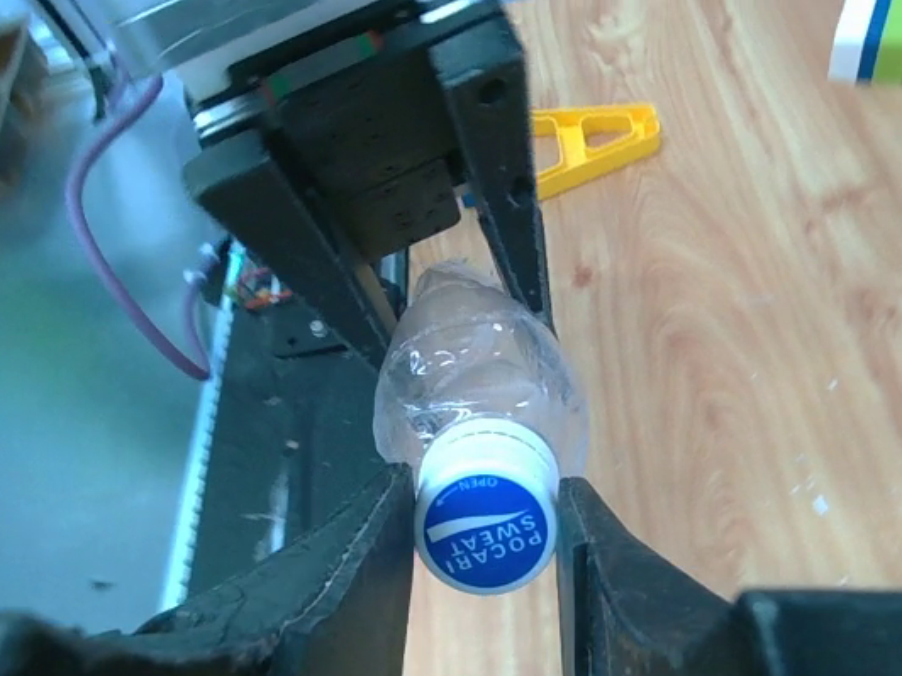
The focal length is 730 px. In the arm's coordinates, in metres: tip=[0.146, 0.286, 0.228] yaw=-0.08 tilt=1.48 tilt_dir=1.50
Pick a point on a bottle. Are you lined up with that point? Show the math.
Bottle: pixel (504, 463)
Spot straight below the gripper: (485, 487)
Offset right in the image ≈ 0.006 m
Offset up in the image ≈ -0.003 m
Image right, in the arm's axes = (cos(yaw), sin(yaw)) = (cos(-0.08), sin(-0.08)) = (0.997, -0.080)
Image up, in the arm's axes = (-sin(yaw), cos(yaw)) = (0.080, 0.997)
Move = offset right × image right + offset up × image up = 0.006 × (0.997, -0.080) + (-0.003) × (0.080, 0.997) = (0.006, -0.003) m
Goal = tip + move = (0.146, 0.286) + (0.006, -0.003) = (0.152, 0.283) m
Length of the move = √(0.006² + (-0.003)²) = 0.007 m
Lined up (within 0.02 m)? 0.007 < 0.02, so yes
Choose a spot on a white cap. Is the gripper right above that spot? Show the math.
White cap: pixel (484, 529)
Spot straight below the gripper: (485, 487)
Offset right in the image ≈ 0.001 m
Offset up in the image ≈ -0.012 m
Image right, in the arm's axes = (cos(yaw), sin(yaw)) = (cos(-0.08), sin(-0.08)) = (0.997, -0.080)
Image up, in the arm's axes = (-sin(yaw), cos(yaw)) = (0.080, 0.997)
Move = offset right × image right + offset up × image up = 0.001 × (0.997, -0.080) + (-0.012) × (0.080, 0.997) = (0.000, -0.012) m
Goal = tip + move = (0.146, 0.286) + (0.000, -0.012) = (0.146, 0.274) m
Length of the move = √(0.000² + (-0.012)²) = 0.012 m
Lined up (within 0.02 m)? 0.012 < 0.02, so yes
